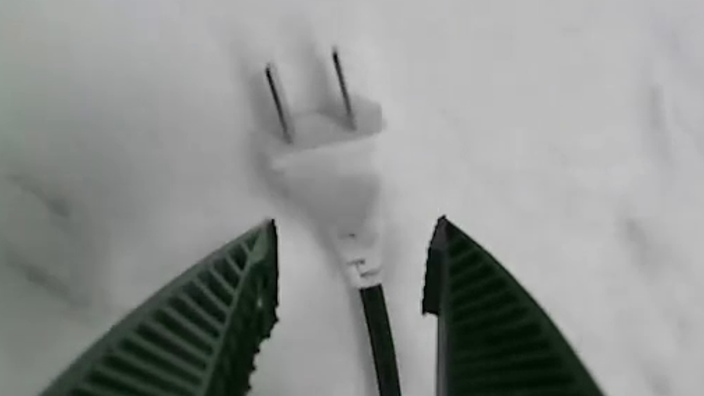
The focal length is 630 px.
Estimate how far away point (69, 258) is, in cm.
13.2
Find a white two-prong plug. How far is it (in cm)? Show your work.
Position in the image: (322, 158)
Opposite edges: (272, 168), (375, 168)
Apparent size = 375 - 272 = 103 px
Real size: about 2.0 cm
Depth = focal length * real size / apparent size = 630 * 2.0 / 103 = 12.2 cm
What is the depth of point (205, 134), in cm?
11.8
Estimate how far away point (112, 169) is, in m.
0.123
